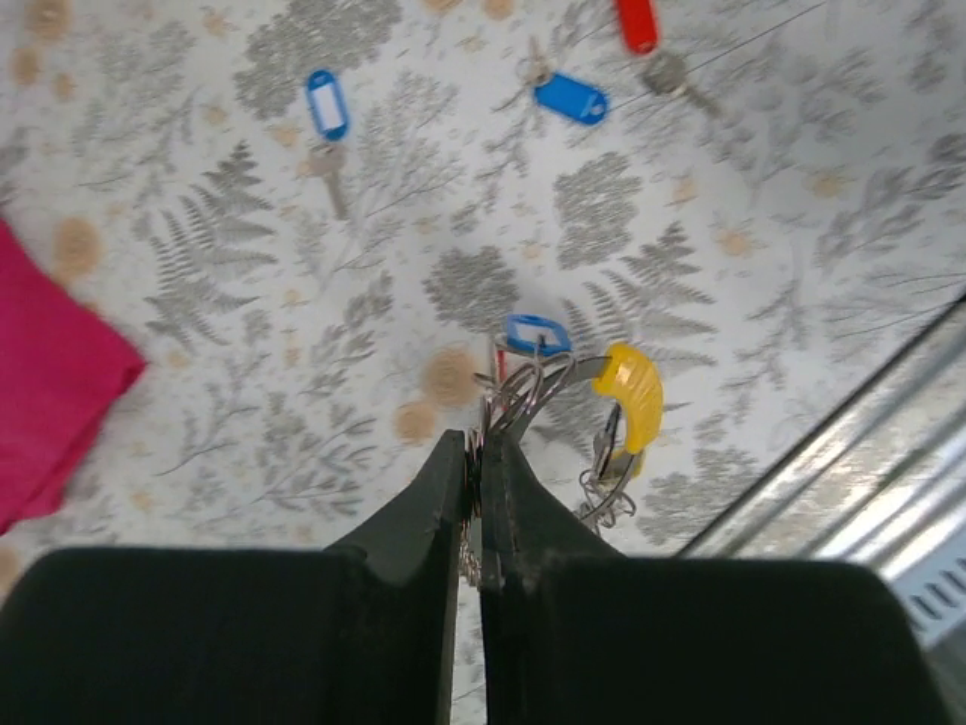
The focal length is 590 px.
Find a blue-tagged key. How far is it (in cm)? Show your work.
Pixel: (326, 101)
Opposite edges: (318, 72), (337, 140)
Size in the image = sqrt((337 - 318)^2 + (140 - 72)^2) = 71 px
True size ≈ 4.8 cm
Distance = focal length * true size / size in the image = 590 * 4.8 / 71 = 39.9 cm
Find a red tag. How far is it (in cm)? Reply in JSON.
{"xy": [639, 37], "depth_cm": 34.2}
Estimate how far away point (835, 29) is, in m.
0.325
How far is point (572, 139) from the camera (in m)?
0.361
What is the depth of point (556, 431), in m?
0.378
